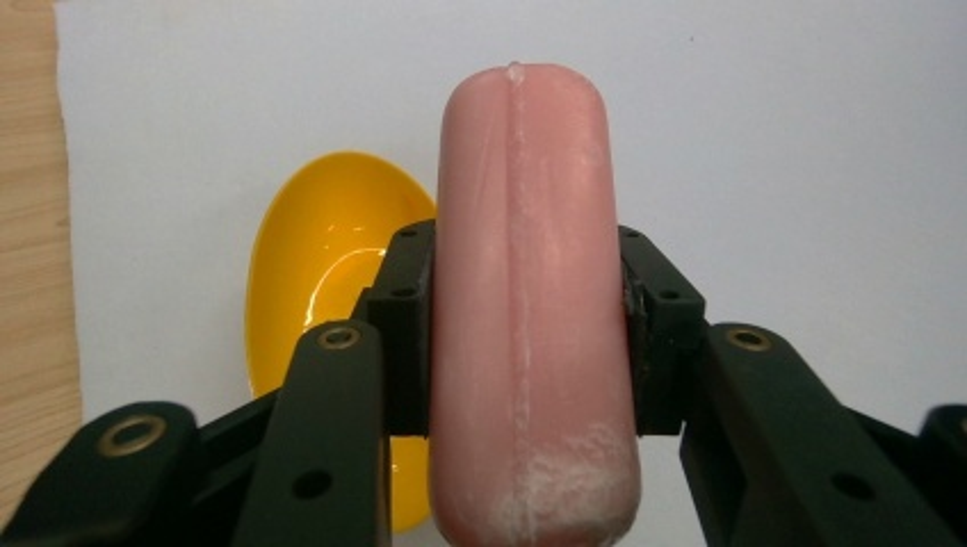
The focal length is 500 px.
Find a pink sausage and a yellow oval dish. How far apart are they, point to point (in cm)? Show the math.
Pink sausage: at (534, 475), depth ~ 7.1 cm
Yellow oval dish: at (350, 199), depth ~ 18.7 cm
Gap in the image plane ~ 8.1 cm
Depth gap = 18.7 - 7.1 = 11.6 cm
Distance = sqrt(gap in the image plane**2 + depth gap**2) = sqrt(8.1**2 + 11.6**2) = 14.1 cm
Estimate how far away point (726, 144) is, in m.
0.278
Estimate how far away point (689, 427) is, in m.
0.080
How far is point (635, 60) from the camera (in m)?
0.300
